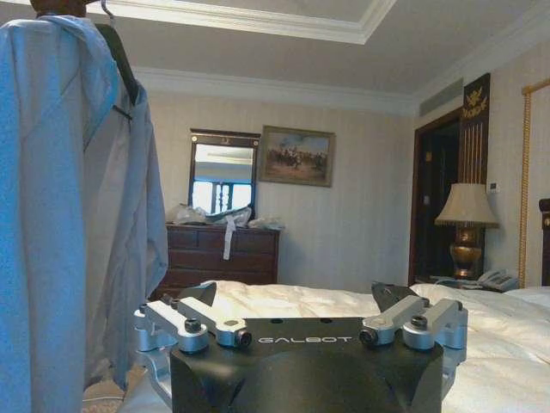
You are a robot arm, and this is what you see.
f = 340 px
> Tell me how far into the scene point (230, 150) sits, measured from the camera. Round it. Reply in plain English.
Along the camera's viewing axis, point (230, 150) is 366 cm out.
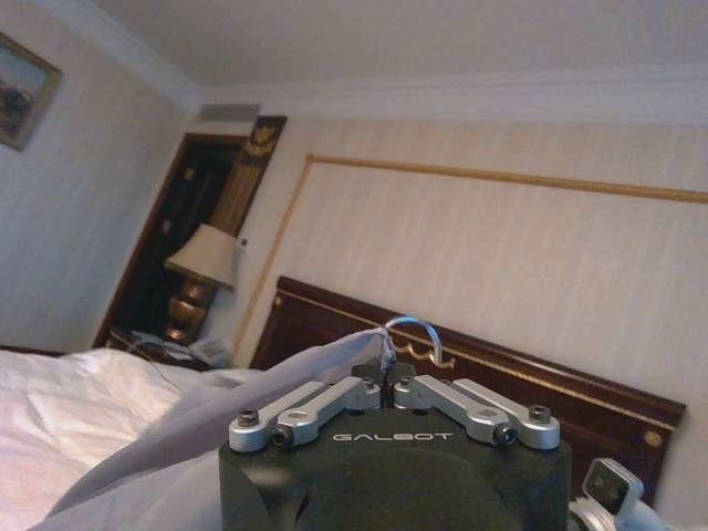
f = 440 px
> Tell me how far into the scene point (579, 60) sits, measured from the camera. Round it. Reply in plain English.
Along the camera's viewing axis, point (579, 60) is 196 cm out.
